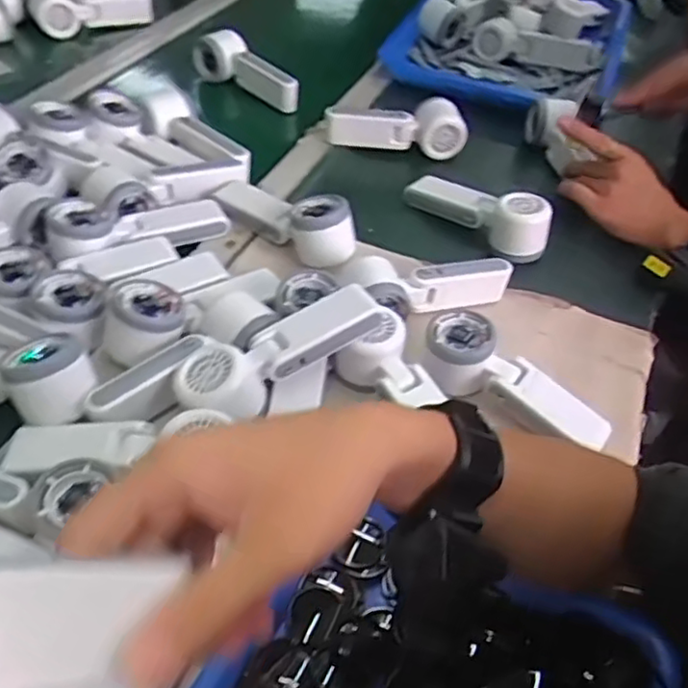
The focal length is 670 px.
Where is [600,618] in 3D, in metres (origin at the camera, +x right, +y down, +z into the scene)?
(0.165, 0.176, 0.419)

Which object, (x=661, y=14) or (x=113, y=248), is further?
(x=661, y=14)

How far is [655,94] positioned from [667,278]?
0.28 meters

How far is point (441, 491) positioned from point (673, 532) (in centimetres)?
14.8

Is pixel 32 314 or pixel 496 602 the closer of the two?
pixel 496 602

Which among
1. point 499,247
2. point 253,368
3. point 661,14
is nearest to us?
point 253,368

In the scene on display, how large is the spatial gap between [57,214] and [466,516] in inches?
19.25

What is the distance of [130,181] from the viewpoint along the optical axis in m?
0.68

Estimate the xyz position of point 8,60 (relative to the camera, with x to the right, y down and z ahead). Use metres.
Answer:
(-0.456, -0.385, 0.956)

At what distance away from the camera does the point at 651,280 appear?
0.70 meters

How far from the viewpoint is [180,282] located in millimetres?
631

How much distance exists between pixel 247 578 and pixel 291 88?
76.0cm

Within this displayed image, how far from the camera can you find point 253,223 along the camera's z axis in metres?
0.70

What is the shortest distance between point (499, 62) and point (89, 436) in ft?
2.80

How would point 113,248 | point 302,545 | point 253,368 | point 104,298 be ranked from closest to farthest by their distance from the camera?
point 302,545
point 253,368
point 104,298
point 113,248

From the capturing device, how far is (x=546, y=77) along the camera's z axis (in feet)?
3.39

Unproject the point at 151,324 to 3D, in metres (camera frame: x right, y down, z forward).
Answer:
(-0.149, -0.014, 0.531)

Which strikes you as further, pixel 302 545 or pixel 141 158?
pixel 141 158

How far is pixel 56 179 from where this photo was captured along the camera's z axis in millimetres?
688

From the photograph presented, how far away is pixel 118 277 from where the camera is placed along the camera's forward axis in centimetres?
61.1

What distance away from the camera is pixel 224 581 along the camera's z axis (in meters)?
0.24

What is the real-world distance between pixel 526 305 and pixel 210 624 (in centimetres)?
50.1

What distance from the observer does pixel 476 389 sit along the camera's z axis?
566 mm
